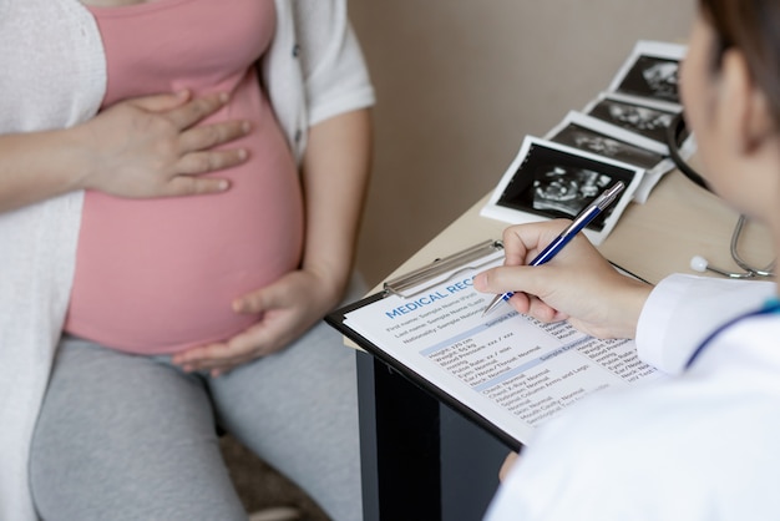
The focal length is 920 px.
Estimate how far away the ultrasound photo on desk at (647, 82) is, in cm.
118.1
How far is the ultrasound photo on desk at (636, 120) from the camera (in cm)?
110.8
